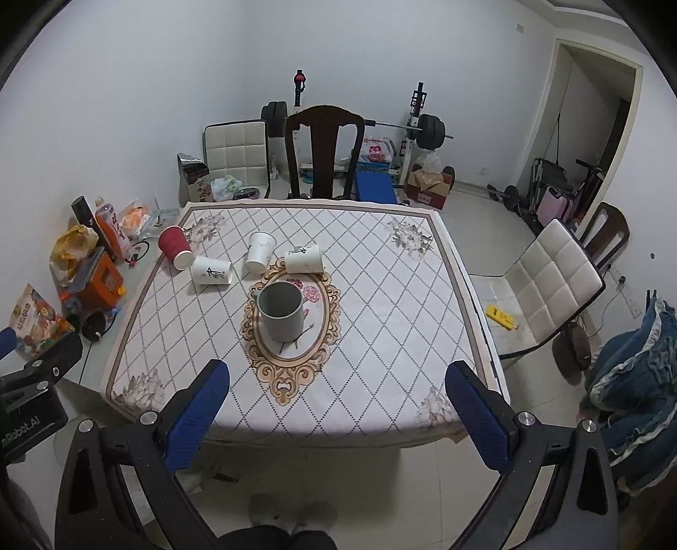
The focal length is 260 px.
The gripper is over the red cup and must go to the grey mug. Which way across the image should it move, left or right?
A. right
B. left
A
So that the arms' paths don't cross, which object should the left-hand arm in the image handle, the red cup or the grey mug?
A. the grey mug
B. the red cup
B
